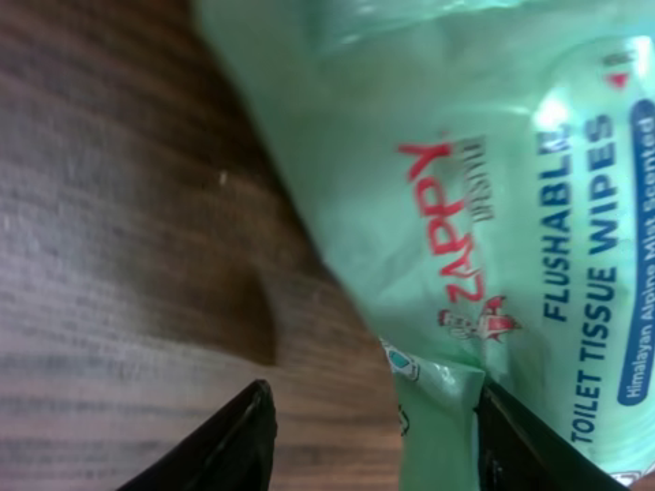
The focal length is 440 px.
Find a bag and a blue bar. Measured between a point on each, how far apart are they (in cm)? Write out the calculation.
Bag: pixel (517, 141), depth ≈ 7.7 cm
Blue bar: pixel (647, 137), depth ≈ 7.7 cm
Gap across the image ≈ 2.3 cm
Depth gap = 7.7 - 7.7 = 0.0 cm
Distance = √(gap across the image² + depth gap²) = √(2.3² + 0.0²) = 2.3 cm
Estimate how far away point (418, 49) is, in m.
0.075
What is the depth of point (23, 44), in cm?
6.4
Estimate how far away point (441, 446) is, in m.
0.098
